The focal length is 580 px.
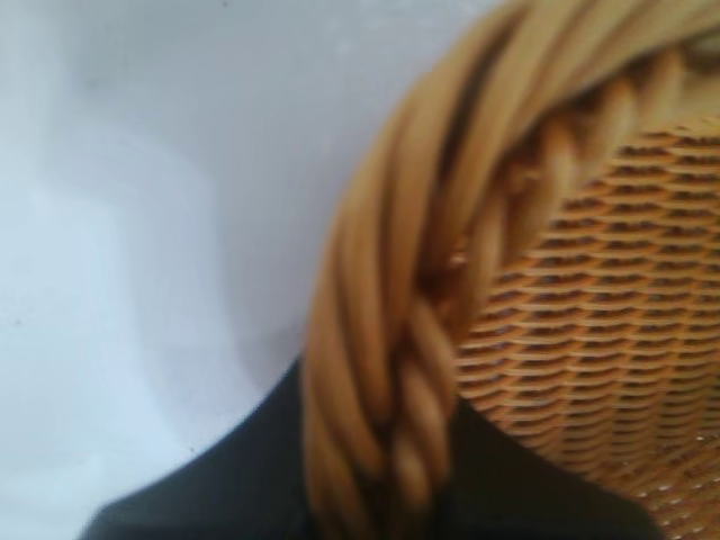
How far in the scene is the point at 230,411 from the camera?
155mm

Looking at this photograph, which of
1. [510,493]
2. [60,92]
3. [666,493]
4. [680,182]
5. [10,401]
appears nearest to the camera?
[510,493]

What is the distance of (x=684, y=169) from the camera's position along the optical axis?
0.161 meters

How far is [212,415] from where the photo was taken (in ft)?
0.504

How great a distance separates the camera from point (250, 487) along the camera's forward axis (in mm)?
64

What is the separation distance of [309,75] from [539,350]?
10.3 cm

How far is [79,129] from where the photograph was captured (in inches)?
4.61

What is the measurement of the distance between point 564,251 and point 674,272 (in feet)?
0.132

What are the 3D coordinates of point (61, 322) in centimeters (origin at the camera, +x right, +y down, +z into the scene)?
(-6.8, 1.5, 13.1)

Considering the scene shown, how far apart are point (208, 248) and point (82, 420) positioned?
2.10 inches

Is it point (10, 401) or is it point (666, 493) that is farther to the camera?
point (666, 493)

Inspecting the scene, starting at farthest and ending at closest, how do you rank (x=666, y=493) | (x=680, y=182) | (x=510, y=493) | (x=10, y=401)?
(x=666, y=493), (x=680, y=182), (x=10, y=401), (x=510, y=493)

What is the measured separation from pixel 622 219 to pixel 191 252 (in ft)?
0.380

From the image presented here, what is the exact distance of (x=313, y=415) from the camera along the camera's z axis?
0.280 feet

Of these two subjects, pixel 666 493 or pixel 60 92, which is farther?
pixel 666 493

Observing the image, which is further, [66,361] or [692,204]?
[692,204]

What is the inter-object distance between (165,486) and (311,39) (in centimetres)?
9.4

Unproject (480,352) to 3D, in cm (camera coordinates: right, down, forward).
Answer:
(3.3, 2.8, 16.7)

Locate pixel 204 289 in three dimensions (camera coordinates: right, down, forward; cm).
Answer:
(-3.9, 0.8, 13.9)

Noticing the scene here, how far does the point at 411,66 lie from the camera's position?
13.4 centimetres

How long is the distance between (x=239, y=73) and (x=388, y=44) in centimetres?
3.4

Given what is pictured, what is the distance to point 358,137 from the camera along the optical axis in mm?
136

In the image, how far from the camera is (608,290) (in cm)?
17.2
